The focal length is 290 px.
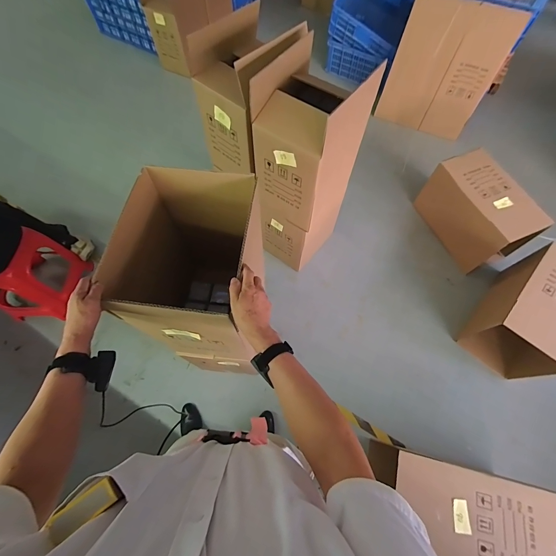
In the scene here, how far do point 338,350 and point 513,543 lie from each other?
3.106 ft

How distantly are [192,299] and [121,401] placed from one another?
2.775ft

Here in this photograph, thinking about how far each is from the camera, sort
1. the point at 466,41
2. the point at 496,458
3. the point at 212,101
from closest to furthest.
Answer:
the point at 212,101 < the point at 496,458 < the point at 466,41

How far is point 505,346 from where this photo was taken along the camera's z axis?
1.457 metres

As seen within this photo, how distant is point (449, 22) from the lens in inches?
77.08

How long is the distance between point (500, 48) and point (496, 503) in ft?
8.664

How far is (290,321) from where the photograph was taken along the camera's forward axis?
167.6 centimetres

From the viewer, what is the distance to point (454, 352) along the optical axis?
1.544m

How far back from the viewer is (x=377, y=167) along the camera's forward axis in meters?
2.053

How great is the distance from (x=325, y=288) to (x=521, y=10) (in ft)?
7.121

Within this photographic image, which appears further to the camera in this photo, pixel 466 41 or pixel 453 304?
pixel 466 41

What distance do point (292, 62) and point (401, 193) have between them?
1.250 meters

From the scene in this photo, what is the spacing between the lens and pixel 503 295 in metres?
1.419

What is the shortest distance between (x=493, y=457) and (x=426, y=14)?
106.99 inches

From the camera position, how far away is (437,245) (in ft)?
5.901

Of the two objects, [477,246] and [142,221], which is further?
[477,246]

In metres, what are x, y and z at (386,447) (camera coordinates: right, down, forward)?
(0.509, 0.793, 1.363)

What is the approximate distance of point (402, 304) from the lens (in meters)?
1.667

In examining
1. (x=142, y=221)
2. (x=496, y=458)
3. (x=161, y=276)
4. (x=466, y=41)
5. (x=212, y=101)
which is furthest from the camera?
(x=466, y=41)

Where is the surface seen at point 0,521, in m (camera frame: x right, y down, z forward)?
(-0.285, 0.249, 0.298)

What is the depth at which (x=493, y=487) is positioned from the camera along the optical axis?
1006mm

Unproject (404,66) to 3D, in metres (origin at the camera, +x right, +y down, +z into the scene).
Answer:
(0.951, -1.587, 2.191)

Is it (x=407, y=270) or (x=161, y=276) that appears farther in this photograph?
(x=407, y=270)
